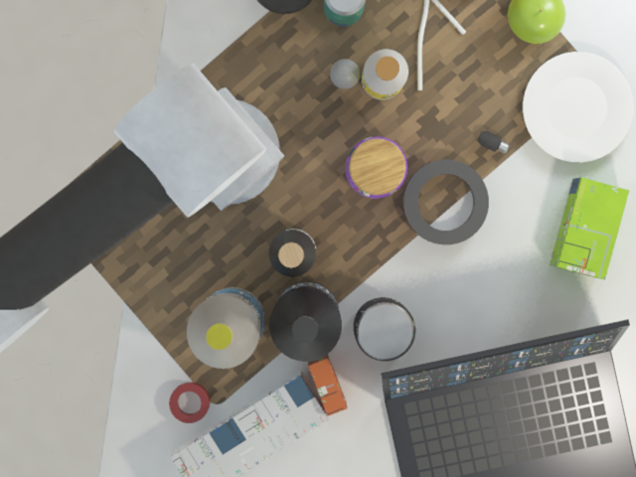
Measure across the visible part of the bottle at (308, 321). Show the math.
Real span ≈ 8.6 cm
Edge pixels: (269, 321), (341, 321)
Apparent span = 341 − 269 = 72 px
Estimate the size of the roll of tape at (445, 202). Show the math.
Real span ≈ 11.4 cm
Edge pixels: (402, 202), (488, 202)
Apparent span = 488 − 402 = 86 px
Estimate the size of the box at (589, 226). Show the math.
Real span ≈ 12.0 cm
Edge pixels: (577, 272), (601, 183)
Apparent span = √((601 − 577)² + (272 − 183)²) = 92 px
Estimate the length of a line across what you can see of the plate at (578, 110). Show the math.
Real span ≈ 14.6 cm
Edge pixels: (578, 52), (578, 161)
Apparent span = 161 − 52 = 109 px
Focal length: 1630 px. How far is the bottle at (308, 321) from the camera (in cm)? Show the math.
Depth = focal length × real span / apparent span = 1630 × 8.6 / 72 = 194.7 cm
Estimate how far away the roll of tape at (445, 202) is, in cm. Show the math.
Depth = focal length × real span / apparent span = 1630 × 11.4 / 86 = 216.1 cm
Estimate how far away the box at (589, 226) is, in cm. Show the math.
Depth = focal length × real span / apparent span = 1630 × 12.0 / 92 = 212.6 cm
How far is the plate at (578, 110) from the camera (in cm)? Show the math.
Depth = focal length × real span / apparent span = 1630 × 14.6 / 109 = 218.3 cm
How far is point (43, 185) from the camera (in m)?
2.981
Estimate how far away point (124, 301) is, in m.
2.197
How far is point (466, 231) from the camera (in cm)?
217.2
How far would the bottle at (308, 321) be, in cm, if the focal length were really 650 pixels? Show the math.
Depth = focal length × real span / apparent span = 650 × 8.6 / 72 = 77.6 cm
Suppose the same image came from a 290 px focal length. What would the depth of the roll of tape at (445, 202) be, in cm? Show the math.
Depth = focal length × real span / apparent span = 290 × 11.4 / 86 = 38.4 cm
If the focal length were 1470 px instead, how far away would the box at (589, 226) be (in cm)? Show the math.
Depth = focal length × real span / apparent span = 1470 × 12.0 / 92 = 191.7 cm
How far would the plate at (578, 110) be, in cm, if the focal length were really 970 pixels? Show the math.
Depth = focal length × real span / apparent span = 970 × 14.6 / 109 = 129.9 cm
